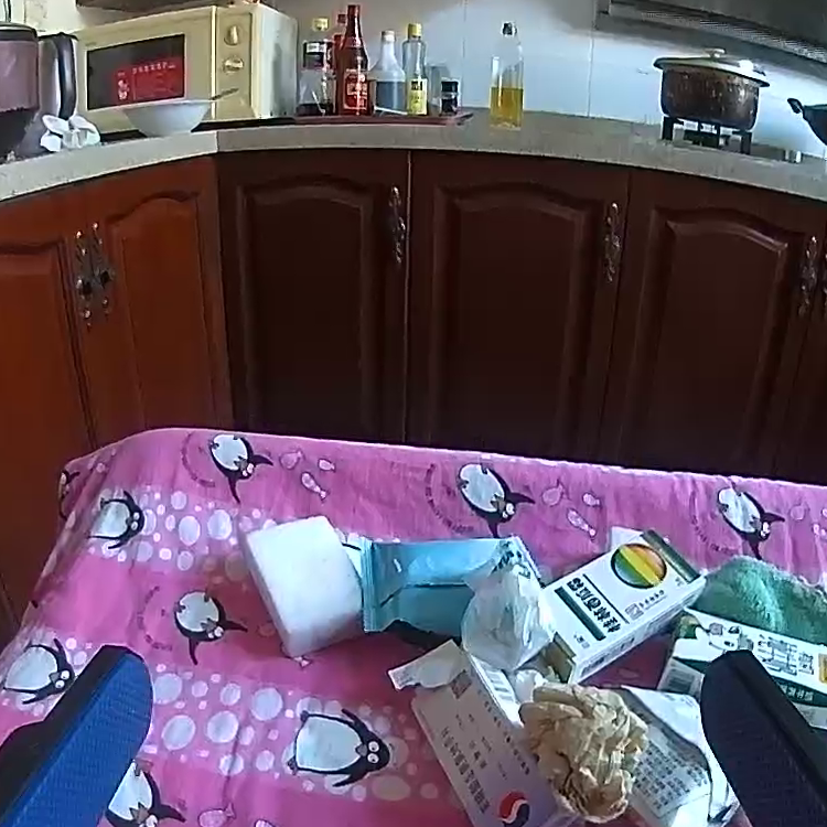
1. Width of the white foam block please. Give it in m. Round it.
Just about 0.06 meters.
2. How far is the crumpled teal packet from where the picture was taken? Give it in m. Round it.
Close to 0.39 meters.
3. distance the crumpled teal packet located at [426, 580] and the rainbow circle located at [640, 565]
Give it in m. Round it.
Somewhere around 0.13 meters.
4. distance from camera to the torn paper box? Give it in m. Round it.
The depth is 0.30 meters.
